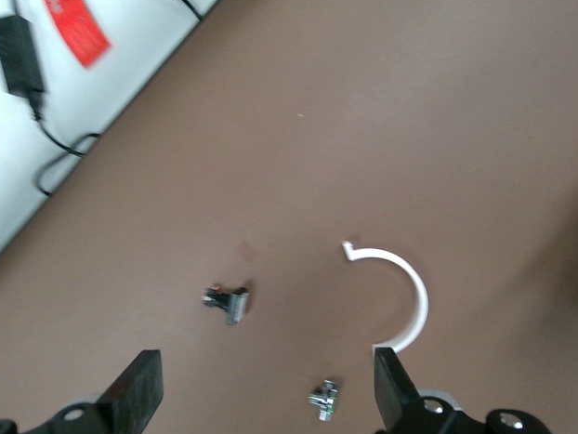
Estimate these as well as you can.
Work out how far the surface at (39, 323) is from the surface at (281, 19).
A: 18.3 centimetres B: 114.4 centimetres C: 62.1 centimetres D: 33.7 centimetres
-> C
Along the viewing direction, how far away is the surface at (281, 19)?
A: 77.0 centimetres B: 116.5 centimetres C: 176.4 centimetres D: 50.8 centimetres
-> D
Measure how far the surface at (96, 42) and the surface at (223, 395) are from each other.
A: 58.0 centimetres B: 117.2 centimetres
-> A
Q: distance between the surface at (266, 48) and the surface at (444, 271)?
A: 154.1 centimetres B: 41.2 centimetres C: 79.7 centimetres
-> B
